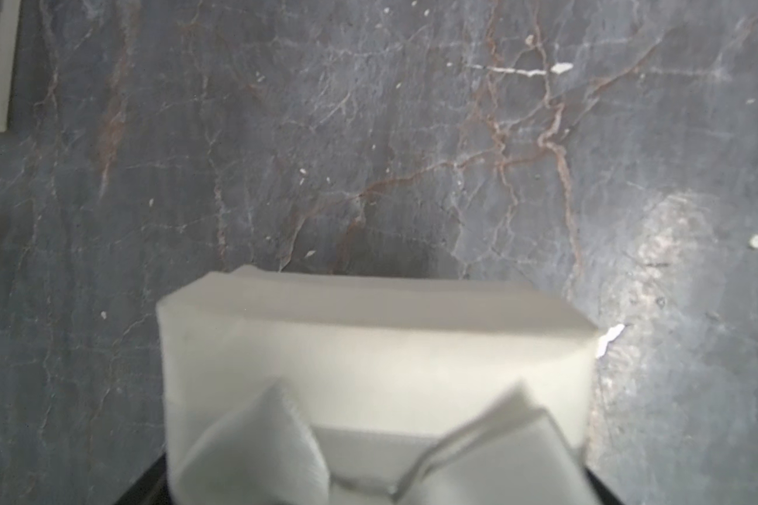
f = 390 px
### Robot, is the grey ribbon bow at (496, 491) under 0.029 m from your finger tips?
No

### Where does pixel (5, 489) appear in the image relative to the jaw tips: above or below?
Below

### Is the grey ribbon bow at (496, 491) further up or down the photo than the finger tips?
Down

